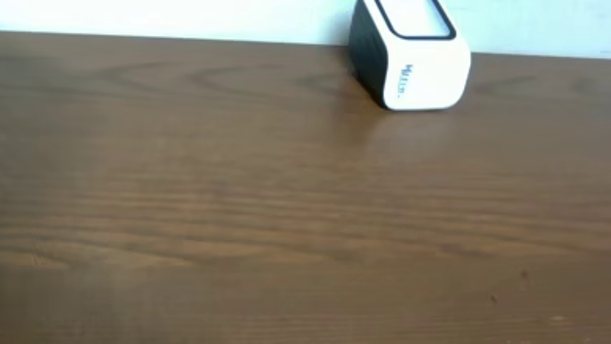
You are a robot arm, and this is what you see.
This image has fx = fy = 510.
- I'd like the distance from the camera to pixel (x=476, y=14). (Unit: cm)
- Roughly 64.7 cm from the viewpoint.
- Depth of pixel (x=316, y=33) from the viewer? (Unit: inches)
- That's 23.9 in.
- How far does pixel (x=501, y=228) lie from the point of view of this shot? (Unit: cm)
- Roughly 39.0 cm.
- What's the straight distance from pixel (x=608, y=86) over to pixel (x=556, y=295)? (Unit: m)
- Best guess: 0.413 m.
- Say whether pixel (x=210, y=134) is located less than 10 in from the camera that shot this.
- nope
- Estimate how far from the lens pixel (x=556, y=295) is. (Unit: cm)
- It's 34.3 cm away.
